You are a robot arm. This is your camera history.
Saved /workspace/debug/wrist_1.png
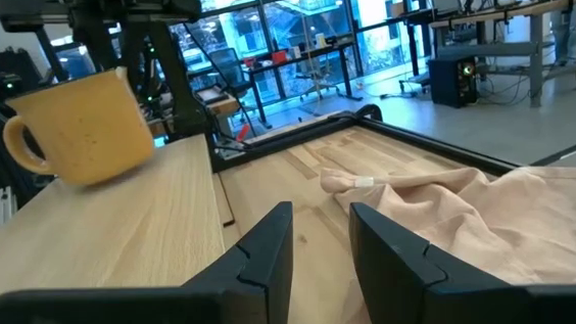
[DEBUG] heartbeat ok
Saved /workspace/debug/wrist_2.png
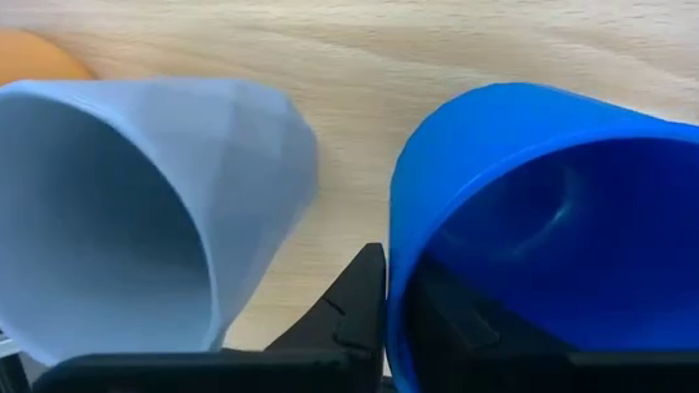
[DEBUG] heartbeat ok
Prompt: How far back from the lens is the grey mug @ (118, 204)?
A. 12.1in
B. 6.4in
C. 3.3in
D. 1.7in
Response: B

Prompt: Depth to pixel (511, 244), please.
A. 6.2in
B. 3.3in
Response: A

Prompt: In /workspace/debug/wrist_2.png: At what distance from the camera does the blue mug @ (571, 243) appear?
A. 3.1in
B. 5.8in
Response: B

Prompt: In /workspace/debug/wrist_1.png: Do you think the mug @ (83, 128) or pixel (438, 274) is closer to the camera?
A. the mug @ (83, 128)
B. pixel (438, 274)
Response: B

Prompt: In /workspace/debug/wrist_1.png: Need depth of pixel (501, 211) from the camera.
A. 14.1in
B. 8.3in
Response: A

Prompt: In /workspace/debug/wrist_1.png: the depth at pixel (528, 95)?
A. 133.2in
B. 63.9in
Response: A

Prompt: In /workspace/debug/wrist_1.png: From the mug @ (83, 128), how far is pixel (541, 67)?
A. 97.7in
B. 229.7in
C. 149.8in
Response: C

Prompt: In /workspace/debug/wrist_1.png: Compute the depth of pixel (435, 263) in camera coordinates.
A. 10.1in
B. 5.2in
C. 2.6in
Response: C

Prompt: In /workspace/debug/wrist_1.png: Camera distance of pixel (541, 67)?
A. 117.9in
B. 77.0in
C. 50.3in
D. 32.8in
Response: A

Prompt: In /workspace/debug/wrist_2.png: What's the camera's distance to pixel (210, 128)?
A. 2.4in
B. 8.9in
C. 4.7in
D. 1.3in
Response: C

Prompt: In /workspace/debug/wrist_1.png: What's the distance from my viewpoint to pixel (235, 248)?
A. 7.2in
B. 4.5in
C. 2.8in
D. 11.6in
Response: C

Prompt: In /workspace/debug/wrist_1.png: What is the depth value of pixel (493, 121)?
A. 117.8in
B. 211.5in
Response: A

